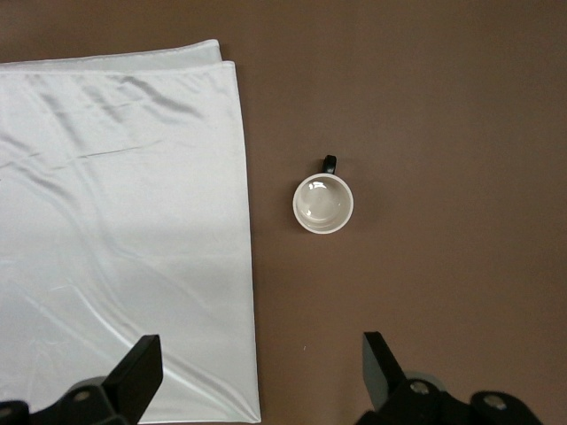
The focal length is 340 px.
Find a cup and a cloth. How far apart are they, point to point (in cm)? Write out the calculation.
Cup: at (323, 203), depth ≈ 62.0 cm
Cloth: at (125, 220), depth ≈ 63.3 cm
Difference in the image plane ≈ 36.8 cm
Depth difference = 63.3 - 62.0 = 1.3 cm
Total distance = √(difference in the image plane² + depth difference²) = √(36.8² + 1.3²) = 36.8 cm
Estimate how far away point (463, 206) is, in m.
0.617
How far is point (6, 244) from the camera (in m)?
0.643
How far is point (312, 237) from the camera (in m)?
0.631
